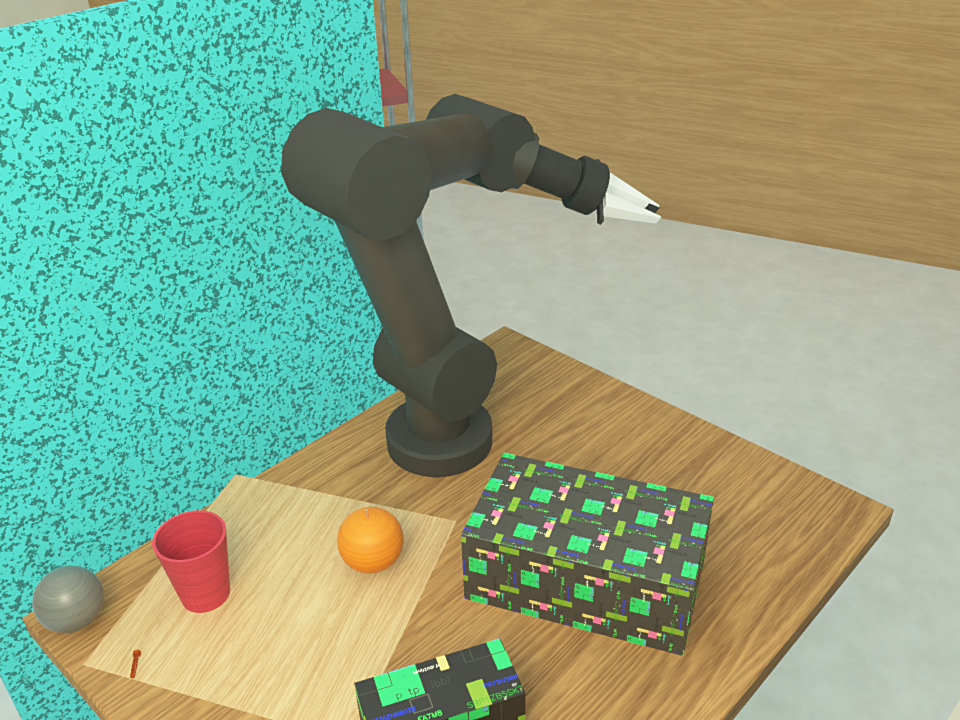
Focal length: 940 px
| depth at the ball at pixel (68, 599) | 91 cm |
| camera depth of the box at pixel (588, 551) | 90 cm |
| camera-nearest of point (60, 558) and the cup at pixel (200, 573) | the cup at pixel (200, 573) |
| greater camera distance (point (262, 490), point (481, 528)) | point (262, 490) |
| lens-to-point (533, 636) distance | 93 cm |
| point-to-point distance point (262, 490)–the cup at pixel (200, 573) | 20 cm |
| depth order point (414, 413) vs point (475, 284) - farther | point (475, 284) |
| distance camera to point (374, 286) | 98 cm |
